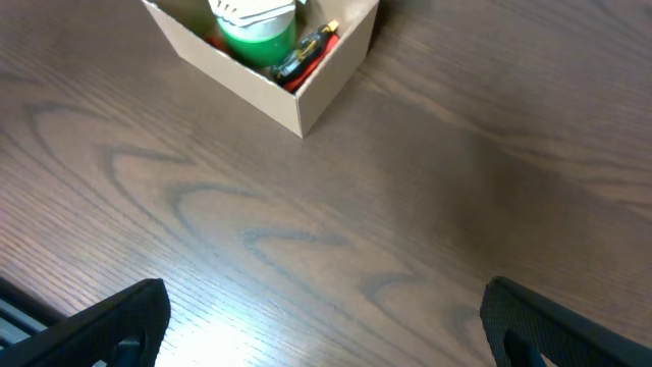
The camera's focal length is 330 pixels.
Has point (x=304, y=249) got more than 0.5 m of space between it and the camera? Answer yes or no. No.
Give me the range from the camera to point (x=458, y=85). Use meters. Approximately 0.407 m.
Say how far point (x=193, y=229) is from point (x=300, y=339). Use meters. Approximately 0.162 m.
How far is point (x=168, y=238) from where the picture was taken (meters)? Approximately 0.357 m.
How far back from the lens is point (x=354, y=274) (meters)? Approximately 0.351 m.
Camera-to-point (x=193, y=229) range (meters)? Approximately 0.359 m.
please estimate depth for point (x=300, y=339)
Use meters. Approximately 0.335 m.
